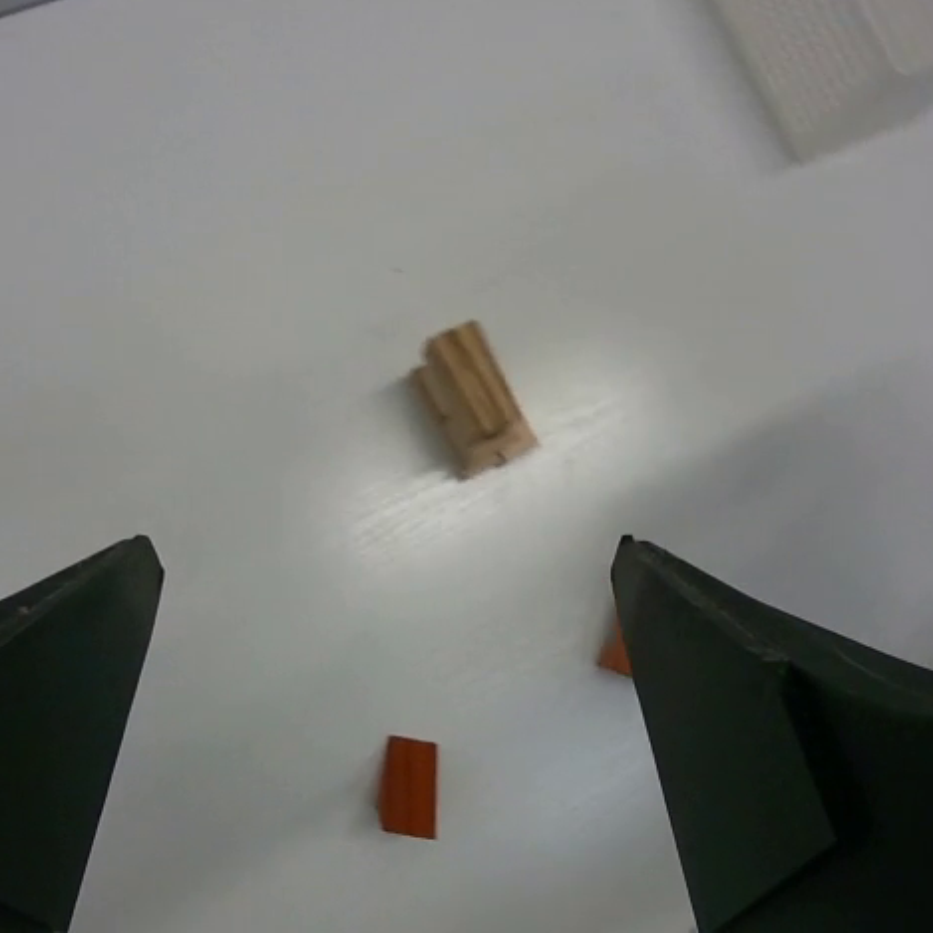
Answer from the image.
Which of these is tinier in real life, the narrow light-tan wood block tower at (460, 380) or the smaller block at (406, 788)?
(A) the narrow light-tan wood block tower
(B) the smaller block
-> (B)
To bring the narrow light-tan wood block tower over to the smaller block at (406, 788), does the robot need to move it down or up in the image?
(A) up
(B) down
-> (B)
